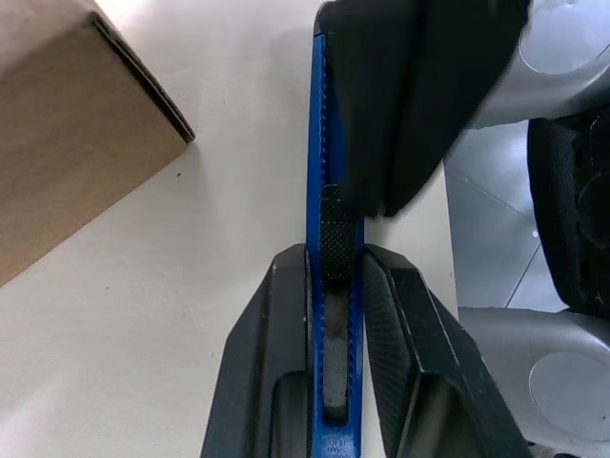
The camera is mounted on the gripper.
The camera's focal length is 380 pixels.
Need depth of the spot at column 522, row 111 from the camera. About 26.9cm from the camera.
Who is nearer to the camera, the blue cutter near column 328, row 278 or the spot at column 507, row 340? The blue cutter near column 328, row 278 is the nearer one.
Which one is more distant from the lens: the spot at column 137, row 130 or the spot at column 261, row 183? The spot at column 261, row 183, I'd say.
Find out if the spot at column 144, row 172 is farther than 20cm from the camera no
